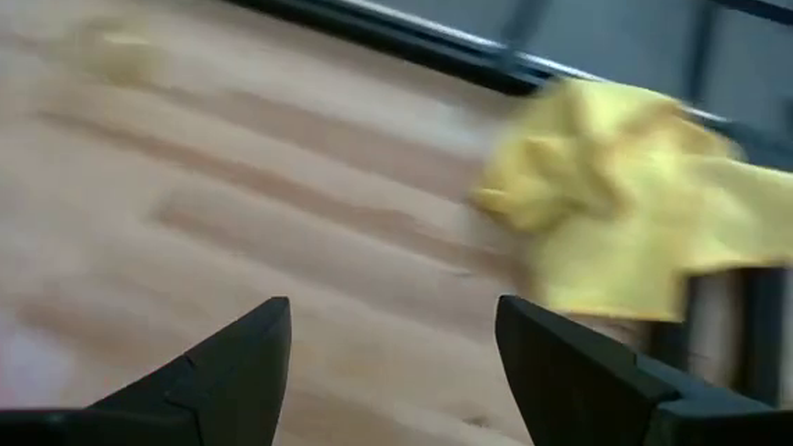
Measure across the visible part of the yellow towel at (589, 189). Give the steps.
Real size: about 15.5 cm
Edge pixels: (508, 137), (715, 270)
Size in the image = sqrt((715 - 508)^2 + (270 - 137)^2) = 246 px
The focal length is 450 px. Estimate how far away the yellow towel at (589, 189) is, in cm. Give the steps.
Depth = focal length * real size / size in the image = 450 * 15.5 / 246 = 28.4 cm
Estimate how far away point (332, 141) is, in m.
0.326
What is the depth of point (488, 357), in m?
0.287
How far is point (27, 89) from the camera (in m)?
0.327
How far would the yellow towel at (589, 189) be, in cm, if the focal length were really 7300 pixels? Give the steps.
Depth = focal length * real size / size in the image = 7300 * 15.5 / 246 = 460.0 cm
